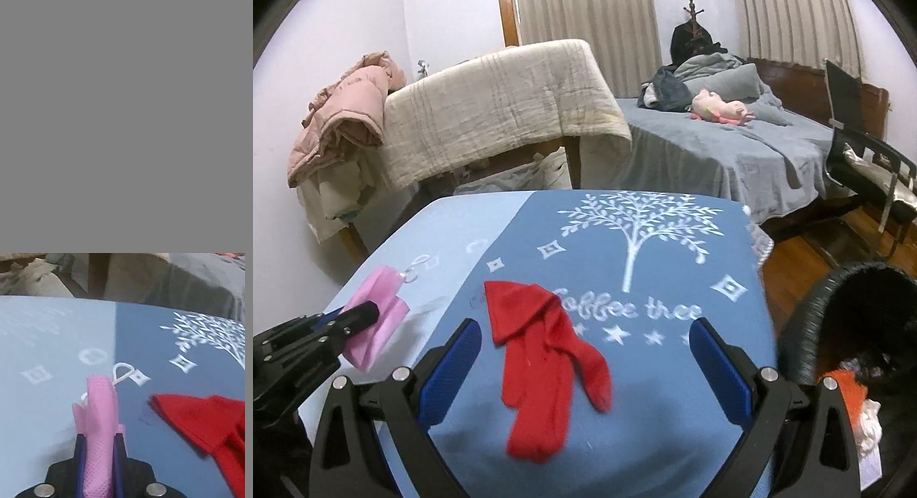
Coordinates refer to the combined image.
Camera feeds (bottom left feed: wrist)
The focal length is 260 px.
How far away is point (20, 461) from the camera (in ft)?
0.578

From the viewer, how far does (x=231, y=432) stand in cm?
20.5

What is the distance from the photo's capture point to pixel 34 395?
0.752ft

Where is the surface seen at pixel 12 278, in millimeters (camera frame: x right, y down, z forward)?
(-812, -725, 1675)

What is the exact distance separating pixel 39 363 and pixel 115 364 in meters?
0.083

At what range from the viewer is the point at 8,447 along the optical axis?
183mm

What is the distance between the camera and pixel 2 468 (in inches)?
6.64

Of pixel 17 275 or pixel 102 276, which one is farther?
pixel 17 275

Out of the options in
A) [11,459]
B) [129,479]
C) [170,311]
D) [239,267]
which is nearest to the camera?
[129,479]

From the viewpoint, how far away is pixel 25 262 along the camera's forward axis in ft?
6.282

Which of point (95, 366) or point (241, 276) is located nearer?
point (95, 366)

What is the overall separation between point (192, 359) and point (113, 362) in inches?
3.96

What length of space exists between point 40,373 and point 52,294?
1.456 meters

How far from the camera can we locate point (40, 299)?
1.260ft

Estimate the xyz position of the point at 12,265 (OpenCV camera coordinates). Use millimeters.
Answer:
(-903, -932, 1851)

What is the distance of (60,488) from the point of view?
0.255ft

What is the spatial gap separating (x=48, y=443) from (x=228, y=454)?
0.496 feet
